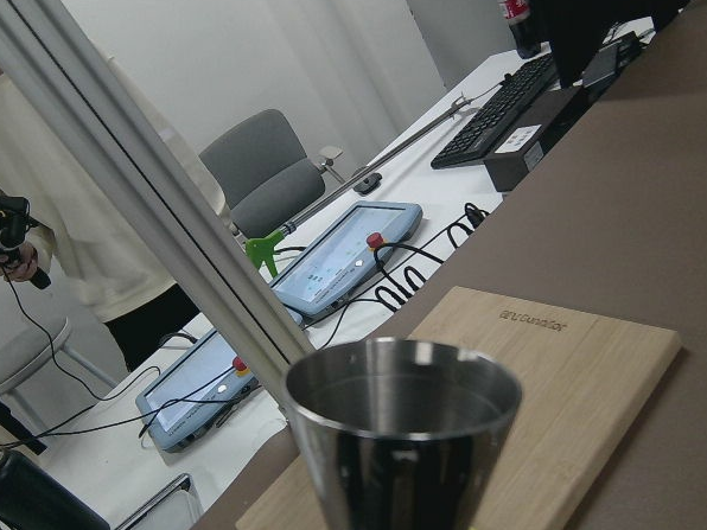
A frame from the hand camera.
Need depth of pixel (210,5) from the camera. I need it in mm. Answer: About 2421 millimetres from the camera.
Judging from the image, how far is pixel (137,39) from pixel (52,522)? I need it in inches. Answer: Best guess: 82.0 inches.
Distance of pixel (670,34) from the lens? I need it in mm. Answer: Approximately 891 millimetres.
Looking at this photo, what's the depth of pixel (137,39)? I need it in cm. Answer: 228.2 centimetres, roughly.
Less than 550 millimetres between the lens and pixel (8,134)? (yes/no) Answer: no
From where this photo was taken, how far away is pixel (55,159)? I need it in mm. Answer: Roughly 1262 millimetres from the viewpoint.
